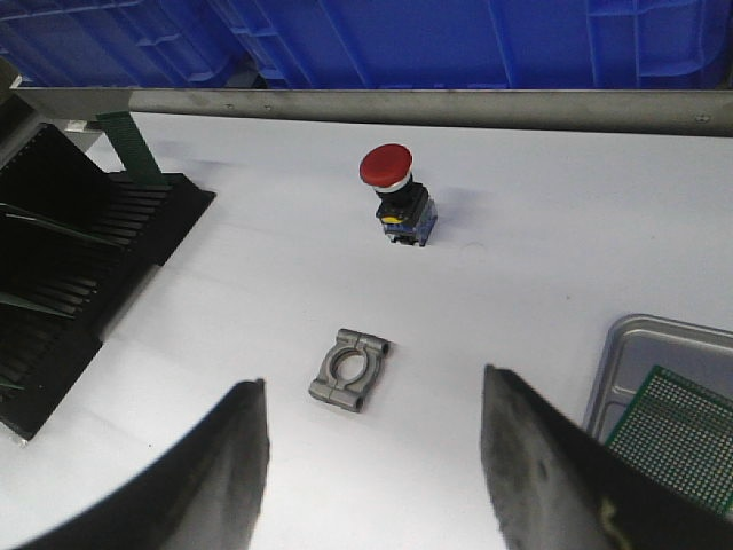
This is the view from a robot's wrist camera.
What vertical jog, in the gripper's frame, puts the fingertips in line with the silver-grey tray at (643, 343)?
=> down by 0.088 m
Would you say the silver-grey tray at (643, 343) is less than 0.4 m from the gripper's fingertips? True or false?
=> true
